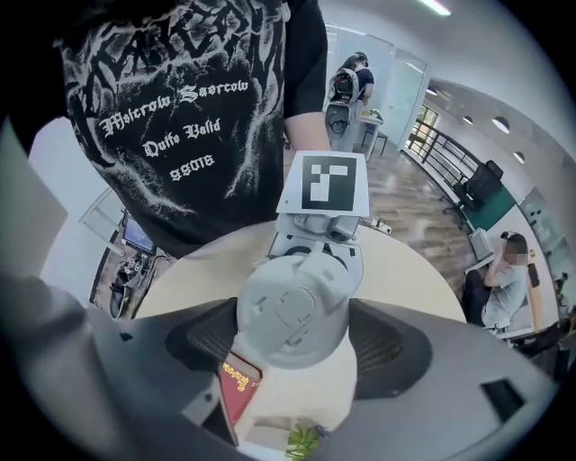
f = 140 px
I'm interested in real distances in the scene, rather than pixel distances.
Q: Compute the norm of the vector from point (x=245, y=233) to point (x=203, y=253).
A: Approximately 12.3 centimetres.
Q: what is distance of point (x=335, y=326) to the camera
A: Approximately 7.7 centimetres.
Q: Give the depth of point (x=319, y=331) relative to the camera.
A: Approximately 7.6 centimetres.
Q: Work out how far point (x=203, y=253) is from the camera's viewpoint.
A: Approximately 31.9 centimetres.
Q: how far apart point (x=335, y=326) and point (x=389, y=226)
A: Approximately 168.0 centimetres.
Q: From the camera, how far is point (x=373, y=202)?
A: Approximately 156.3 centimetres.
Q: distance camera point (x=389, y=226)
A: Approximately 135.4 centimetres.
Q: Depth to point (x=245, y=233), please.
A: Approximately 35.3 centimetres.
